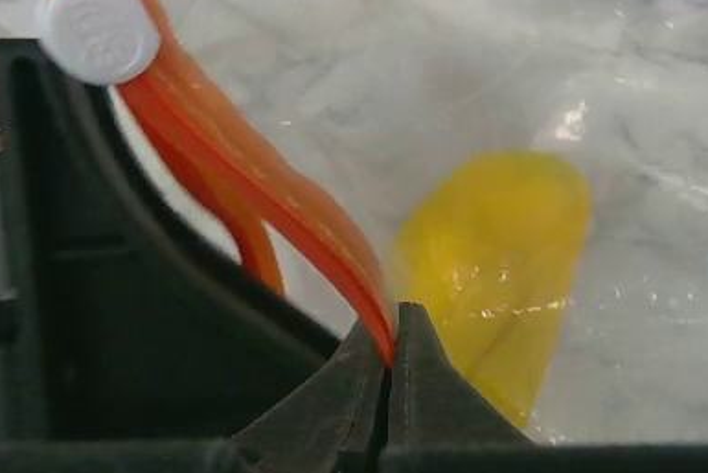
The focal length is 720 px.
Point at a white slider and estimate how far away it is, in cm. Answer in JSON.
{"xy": [98, 28], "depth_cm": 10.0}
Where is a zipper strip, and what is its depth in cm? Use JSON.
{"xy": [205, 148], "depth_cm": 11.1}
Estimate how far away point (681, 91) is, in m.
0.267
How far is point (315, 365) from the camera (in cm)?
14.7
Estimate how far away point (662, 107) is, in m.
0.270
